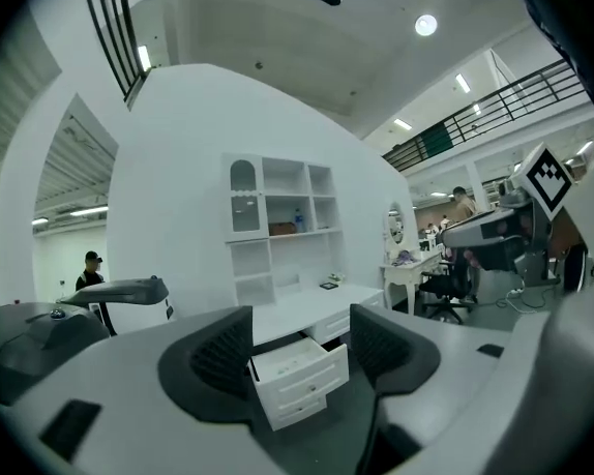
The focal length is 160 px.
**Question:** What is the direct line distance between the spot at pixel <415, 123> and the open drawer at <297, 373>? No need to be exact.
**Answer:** 730 centimeters

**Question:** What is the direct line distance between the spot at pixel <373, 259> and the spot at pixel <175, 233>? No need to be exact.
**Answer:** 216 centimeters

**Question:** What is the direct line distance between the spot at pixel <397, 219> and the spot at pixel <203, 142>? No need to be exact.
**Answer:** 275 centimeters

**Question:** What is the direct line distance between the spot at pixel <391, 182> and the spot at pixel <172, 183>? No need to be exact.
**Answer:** 290 centimeters

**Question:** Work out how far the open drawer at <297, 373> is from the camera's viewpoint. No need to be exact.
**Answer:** 52 centimeters

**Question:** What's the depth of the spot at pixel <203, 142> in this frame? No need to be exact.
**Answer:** 128 centimeters

